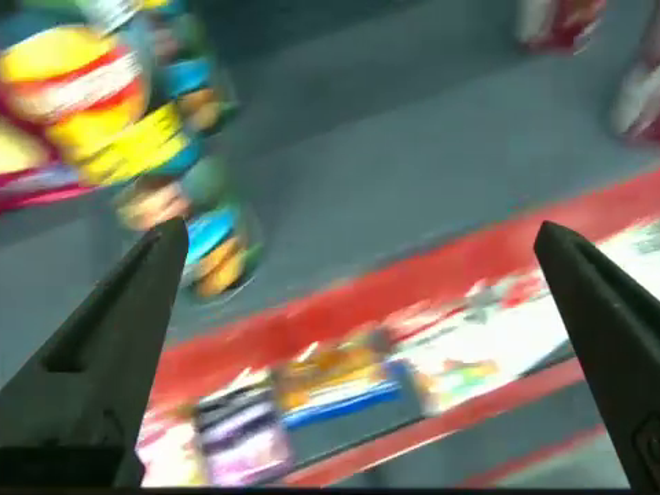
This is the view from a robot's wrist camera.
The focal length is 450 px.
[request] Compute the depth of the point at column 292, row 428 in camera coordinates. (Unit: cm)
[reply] 62.6
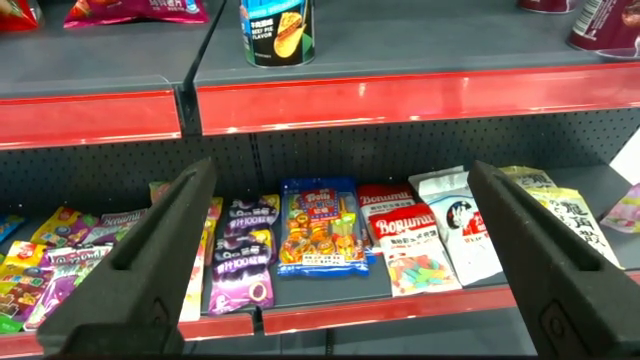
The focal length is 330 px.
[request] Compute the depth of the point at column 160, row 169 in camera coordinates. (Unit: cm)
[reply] 70.1
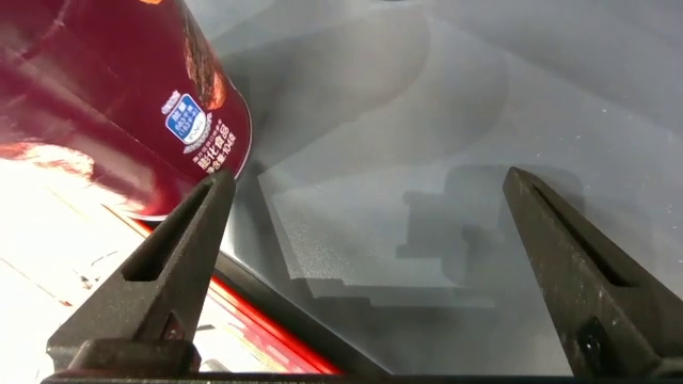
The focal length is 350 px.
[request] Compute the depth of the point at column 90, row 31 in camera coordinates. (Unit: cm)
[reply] 6.8
